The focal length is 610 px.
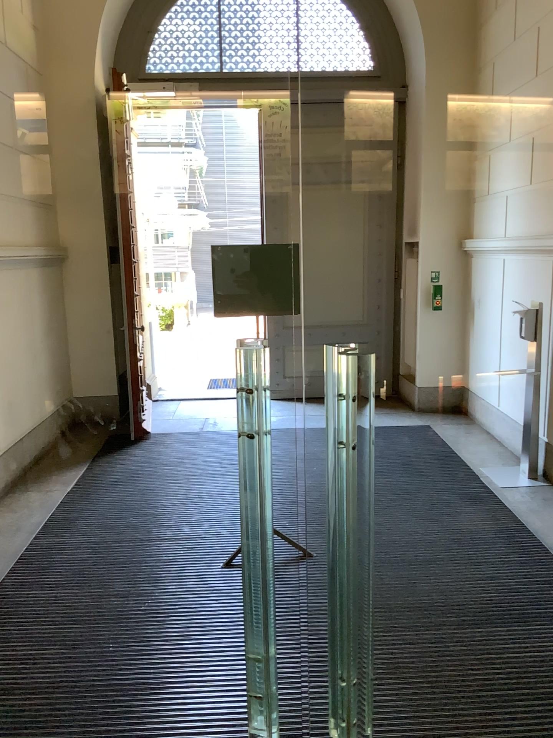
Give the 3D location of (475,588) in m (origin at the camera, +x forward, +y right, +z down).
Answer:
(3.20, 1.05, 1.19)

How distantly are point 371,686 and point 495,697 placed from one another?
0.49 metres

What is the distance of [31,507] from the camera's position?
14.0 feet

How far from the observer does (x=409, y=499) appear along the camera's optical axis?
4.30 meters

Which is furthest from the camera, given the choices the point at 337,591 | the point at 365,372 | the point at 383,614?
the point at 337,591

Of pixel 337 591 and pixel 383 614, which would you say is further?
pixel 337 591

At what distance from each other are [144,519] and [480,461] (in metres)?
2.69

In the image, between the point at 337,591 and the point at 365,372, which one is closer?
the point at 365,372

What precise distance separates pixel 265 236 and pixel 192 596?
86.8 inches

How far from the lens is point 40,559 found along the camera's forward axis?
357 centimetres

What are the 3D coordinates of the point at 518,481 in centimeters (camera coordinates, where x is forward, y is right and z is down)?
(450, 179, 89)

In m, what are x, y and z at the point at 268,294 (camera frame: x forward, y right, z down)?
(3.48, -0.04, -0.38)

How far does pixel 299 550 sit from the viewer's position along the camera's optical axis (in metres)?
3.56

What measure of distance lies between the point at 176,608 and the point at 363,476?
2068 millimetres

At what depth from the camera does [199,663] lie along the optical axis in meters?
2.67

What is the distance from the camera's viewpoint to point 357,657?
2.66 m

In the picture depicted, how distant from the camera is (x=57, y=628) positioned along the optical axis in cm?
294

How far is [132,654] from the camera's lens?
2.74m

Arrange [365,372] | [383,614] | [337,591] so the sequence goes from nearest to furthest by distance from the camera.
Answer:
[365,372] → [383,614] → [337,591]

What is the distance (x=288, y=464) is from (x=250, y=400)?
3481 millimetres

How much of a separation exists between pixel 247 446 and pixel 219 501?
9.55ft

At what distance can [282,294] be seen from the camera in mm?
3475
